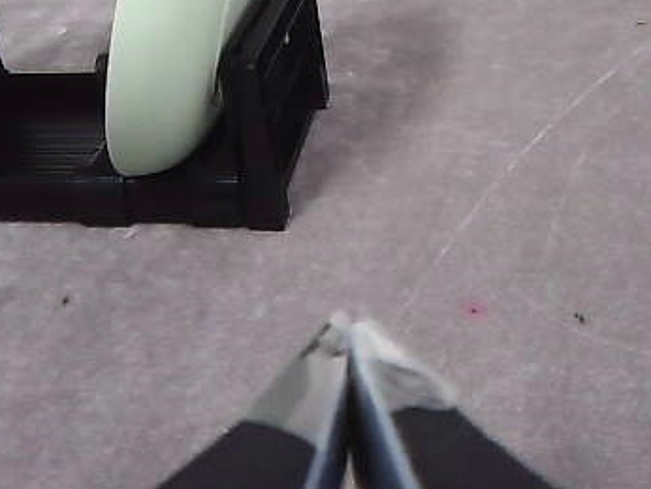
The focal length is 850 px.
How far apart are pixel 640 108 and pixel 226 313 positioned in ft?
0.74

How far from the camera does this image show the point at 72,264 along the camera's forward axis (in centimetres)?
36.1

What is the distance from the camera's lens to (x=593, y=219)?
34.3cm

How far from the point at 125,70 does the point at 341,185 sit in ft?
0.42

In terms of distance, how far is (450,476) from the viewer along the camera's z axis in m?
0.09

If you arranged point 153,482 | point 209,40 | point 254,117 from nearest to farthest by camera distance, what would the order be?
point 153,482 < point 209,40 < point 254,117

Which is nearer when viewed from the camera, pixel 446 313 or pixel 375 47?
pixel 446 313

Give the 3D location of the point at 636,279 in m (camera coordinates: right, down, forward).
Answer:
(0.115, 0.013, 0.312)

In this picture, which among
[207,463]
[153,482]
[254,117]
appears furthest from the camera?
[254,117]

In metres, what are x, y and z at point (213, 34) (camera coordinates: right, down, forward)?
(-0.040, -0.076, 0.303)

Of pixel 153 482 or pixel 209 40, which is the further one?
pixel 209 40

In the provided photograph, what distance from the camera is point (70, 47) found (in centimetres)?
54.6

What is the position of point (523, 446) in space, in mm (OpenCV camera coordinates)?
(60, 61, 262)

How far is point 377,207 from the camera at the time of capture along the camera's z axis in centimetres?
36.8

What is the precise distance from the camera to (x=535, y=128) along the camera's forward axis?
1.318ft

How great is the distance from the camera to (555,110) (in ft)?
1.35

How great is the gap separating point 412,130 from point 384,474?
32.9 cm

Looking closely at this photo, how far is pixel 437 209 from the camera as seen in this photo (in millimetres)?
361

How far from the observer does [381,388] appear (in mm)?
106

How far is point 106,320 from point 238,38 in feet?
0.40

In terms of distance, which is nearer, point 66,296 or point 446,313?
point 446,313

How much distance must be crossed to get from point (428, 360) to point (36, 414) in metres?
0.13

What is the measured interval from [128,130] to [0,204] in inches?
4.30
